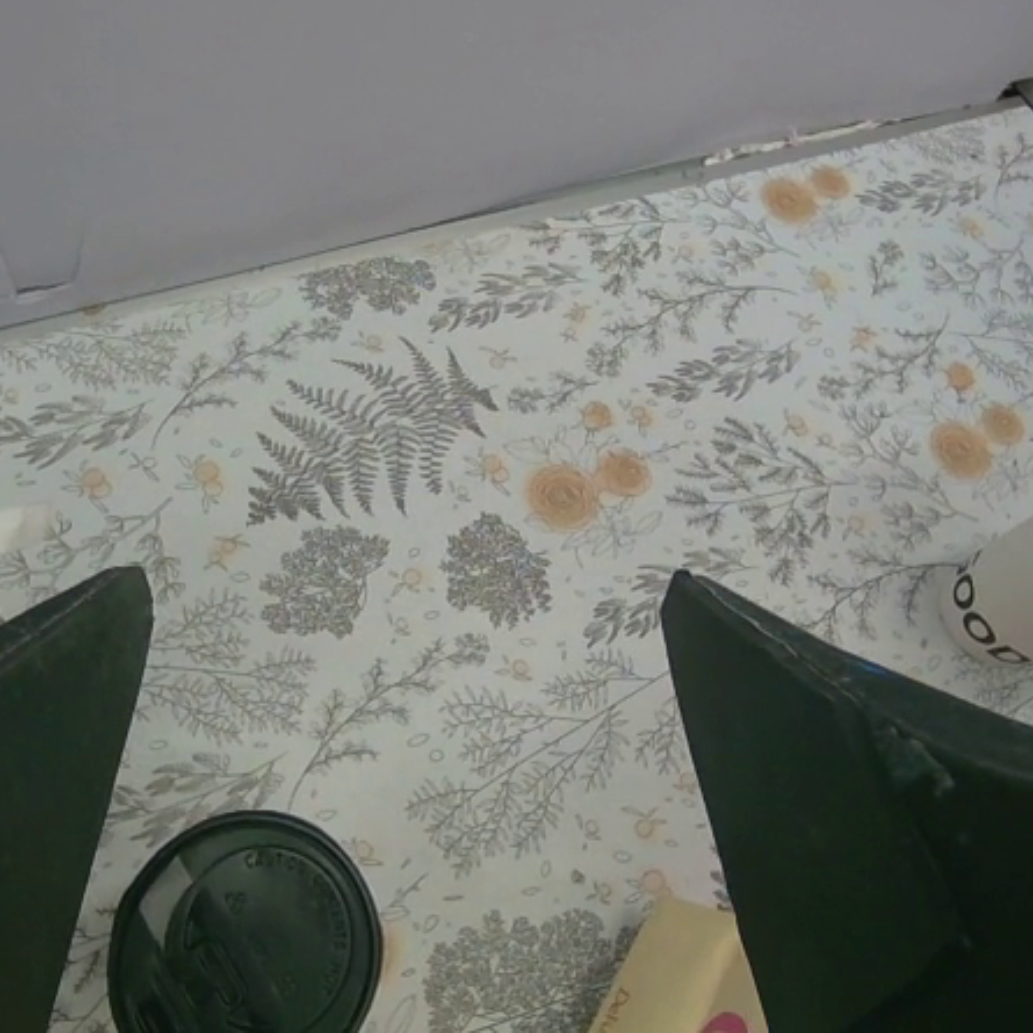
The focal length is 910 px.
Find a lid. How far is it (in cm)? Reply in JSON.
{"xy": [244, 929], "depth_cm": 29.7}
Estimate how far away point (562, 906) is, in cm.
42.2
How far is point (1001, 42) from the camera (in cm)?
65.6
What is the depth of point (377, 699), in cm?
44.9
